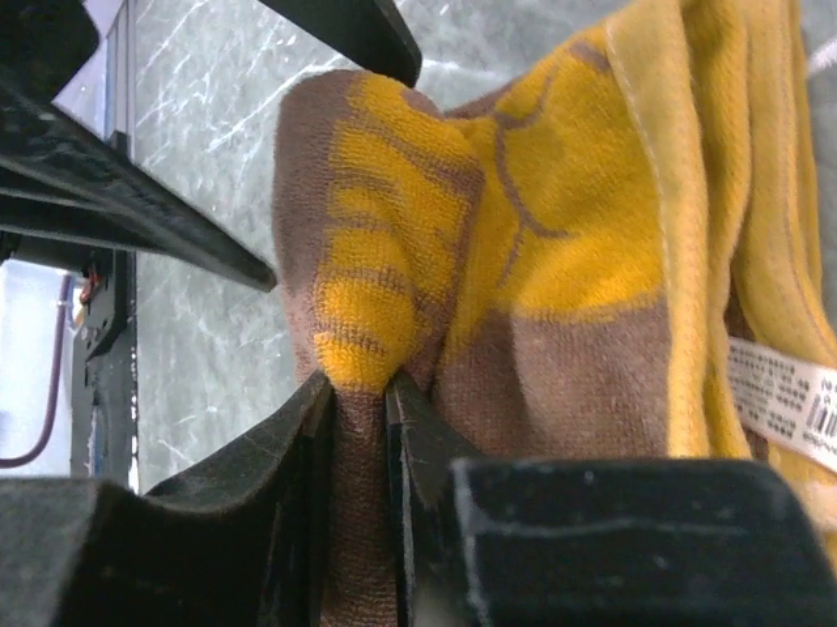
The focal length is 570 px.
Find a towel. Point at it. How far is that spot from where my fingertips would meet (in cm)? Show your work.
Where the fingertips would meet: pixel (363, 382), depth: about 14.9 cm
Towel: pixel (539, 238), depth: about 13.7 cm
Forward = object depth - fingertip depth = 13.7 - 14.9 = -1.2 cm
Right of the fingertips: about 4.3 cm
Down from the fingertips: about -3.6 cm
Straight-line distance = sqrt(forward^2 + right^2 + down^2) = sqrt((-1.2)^2 + 4.3^2 + (-3.6)^2) = 5.7 cm
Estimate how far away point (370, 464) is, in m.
0.12
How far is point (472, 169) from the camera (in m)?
0.15
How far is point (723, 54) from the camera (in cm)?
10.2
